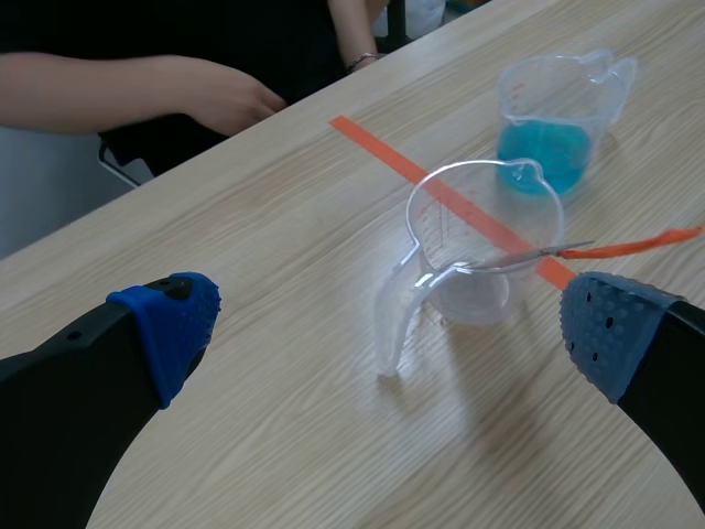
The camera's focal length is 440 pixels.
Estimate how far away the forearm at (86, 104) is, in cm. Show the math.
Physical span: about 8.1 cm
Edge pixels: (86, 133), (88, 61)
Span in the image = sqrt((88 - 86)^2 + (133 - 61)^2) = 72 px
Distance from the camera = focal length * physical span / span in the image = 440 * 8.1 / 72 = 49.5 cm
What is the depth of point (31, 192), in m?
0.66
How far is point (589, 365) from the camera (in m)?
0.10
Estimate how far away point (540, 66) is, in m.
0.36
